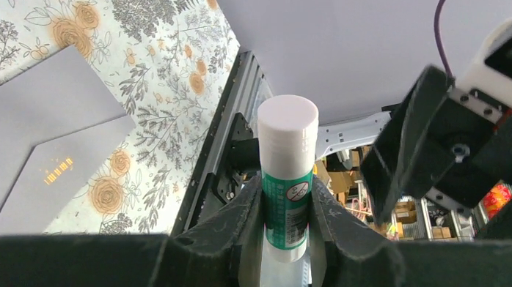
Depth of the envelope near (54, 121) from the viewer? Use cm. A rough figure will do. 30
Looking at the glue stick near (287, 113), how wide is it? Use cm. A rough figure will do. 2
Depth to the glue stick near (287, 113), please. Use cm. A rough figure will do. 10
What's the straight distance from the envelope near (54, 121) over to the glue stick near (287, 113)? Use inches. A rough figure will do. 12
